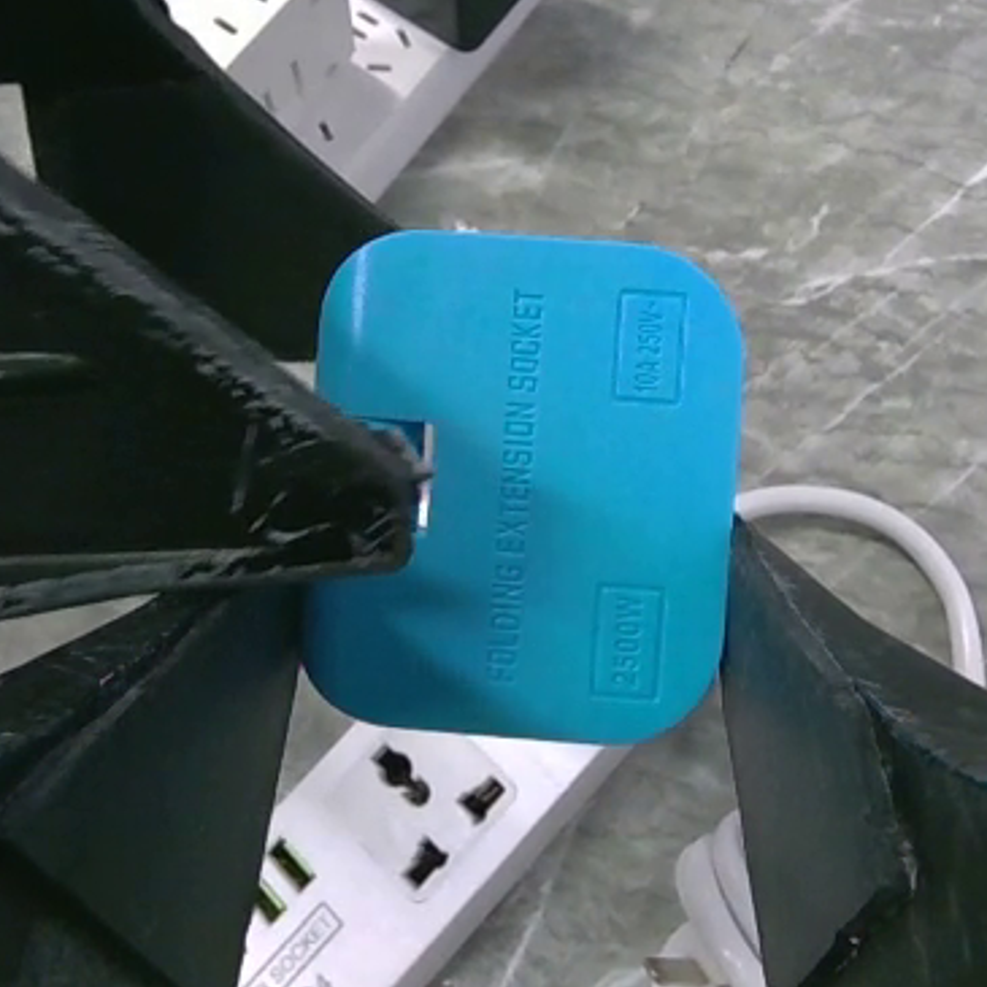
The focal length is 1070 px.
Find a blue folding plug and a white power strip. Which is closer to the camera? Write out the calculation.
Blue folding plug: at (563, 377), depth ≈ 13.6 cm
White power strip: at (352, 79), depth ≈ 33.5 cm
Comparison: 13.6 < 33.5
Closer to the camera: blue folding plug
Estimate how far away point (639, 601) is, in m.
0.134
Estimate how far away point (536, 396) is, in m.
0.135
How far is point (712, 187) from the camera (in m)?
0.338
